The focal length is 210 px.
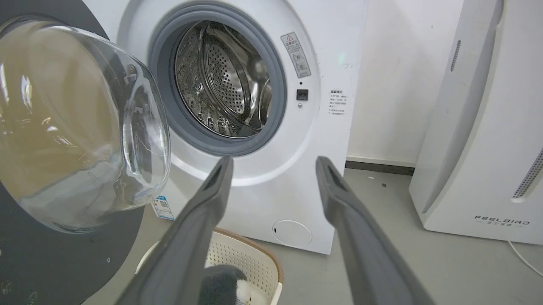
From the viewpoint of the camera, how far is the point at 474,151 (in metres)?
0.499

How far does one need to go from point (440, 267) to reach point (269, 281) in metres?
0.496

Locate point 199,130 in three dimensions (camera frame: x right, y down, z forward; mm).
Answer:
(-209, -58, 602)

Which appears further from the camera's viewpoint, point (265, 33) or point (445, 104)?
point (445, 104)

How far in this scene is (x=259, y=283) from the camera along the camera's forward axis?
19.77 inches

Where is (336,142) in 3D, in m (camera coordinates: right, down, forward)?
(0.131, -0.016, 0.422)

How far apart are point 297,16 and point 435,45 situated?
0.648m

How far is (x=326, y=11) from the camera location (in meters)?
0.323

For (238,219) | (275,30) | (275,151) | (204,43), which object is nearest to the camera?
(275,30)

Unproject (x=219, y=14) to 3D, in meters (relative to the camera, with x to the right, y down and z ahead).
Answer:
(-0.097, -0.253, 0.382)

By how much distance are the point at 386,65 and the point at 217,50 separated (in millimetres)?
633

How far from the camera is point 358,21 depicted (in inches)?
12.51

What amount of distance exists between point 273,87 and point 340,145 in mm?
179

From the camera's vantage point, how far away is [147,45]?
46.0 cm

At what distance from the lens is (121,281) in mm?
559

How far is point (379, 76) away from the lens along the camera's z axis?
0.793 meters

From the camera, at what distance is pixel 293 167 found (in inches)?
18.92

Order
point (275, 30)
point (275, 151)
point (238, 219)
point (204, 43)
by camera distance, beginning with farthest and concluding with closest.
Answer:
point (204, 43) > point (238, 219) > point (275, 151) > point (275, 30)

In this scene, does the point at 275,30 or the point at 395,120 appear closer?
the point at 275,30

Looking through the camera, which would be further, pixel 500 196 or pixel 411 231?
pixel 411 231

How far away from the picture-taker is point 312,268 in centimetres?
59.3

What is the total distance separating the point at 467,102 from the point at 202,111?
784mm

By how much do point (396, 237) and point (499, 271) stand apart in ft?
0.884
